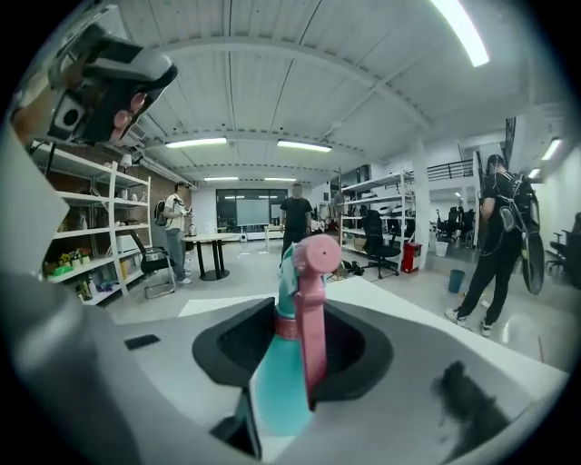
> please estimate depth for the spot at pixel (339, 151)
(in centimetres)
About 331 cm
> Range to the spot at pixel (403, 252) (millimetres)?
About 2295 mm
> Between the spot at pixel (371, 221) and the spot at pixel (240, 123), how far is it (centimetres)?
About 334 cm
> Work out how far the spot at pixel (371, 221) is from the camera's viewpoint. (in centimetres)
About 257 cm
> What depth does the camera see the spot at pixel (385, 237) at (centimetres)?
About 265 cm
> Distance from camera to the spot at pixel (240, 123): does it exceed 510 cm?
No
